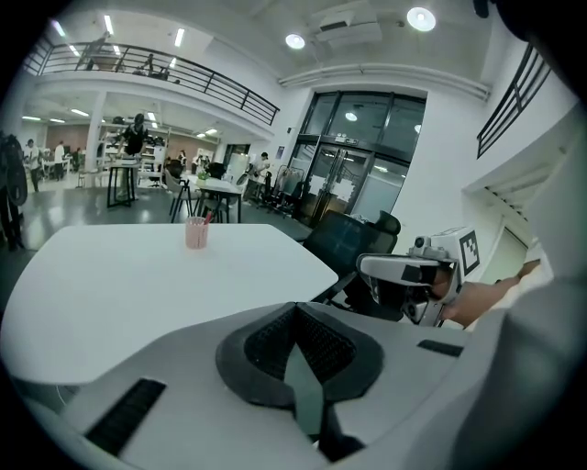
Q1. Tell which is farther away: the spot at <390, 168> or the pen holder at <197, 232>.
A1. That's the spot at <390, 168>.

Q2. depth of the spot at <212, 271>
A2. It's roughly 0.40 meters from the lens.

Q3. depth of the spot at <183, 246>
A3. About 0.45 meters from the camera.

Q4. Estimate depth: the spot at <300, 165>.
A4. Close to 4.22 meters.

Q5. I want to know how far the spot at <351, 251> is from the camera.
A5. 1.01 meters from the camera.

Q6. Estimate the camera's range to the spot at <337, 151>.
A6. Looks like 3.49 meters.

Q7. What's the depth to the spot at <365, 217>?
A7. The depth is 3.17 meters.

